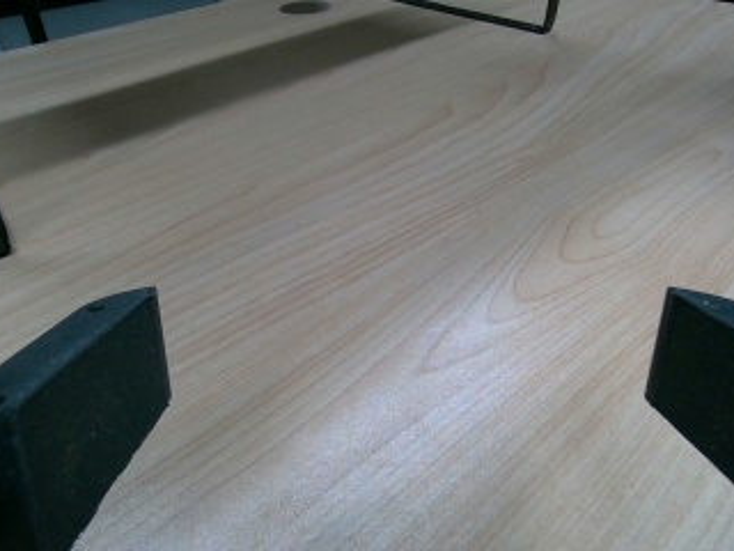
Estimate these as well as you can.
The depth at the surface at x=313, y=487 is 8cm.
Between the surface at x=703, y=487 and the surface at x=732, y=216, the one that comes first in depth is the surface at x=703, y=487.
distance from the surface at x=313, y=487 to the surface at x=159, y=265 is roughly 7cm
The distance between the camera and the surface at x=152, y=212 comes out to 14cm.
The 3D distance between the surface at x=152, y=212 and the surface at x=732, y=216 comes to 17cm.
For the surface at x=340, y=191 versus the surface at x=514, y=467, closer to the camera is the surface at x=514, y=467.
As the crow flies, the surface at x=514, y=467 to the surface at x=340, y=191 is 9cm.
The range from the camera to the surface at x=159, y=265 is 13cm.
